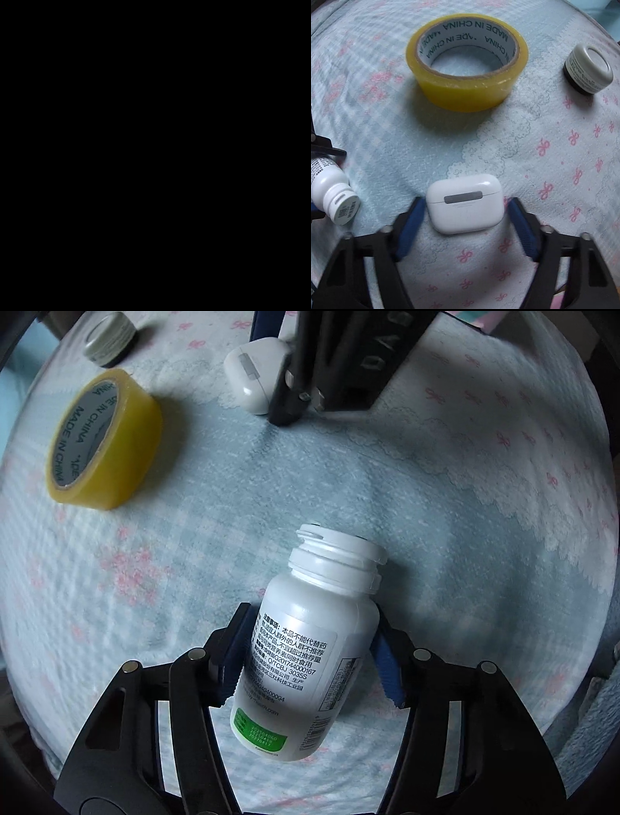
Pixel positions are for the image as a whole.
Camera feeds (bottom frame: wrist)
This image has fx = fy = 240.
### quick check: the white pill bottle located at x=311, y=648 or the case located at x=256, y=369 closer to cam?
the white pill bottle

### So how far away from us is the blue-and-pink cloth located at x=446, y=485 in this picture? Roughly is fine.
about 12cm

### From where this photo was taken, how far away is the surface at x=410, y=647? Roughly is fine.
about 8cm

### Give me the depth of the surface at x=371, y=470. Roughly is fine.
about 12cm

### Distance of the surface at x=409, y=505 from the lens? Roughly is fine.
about 12cm

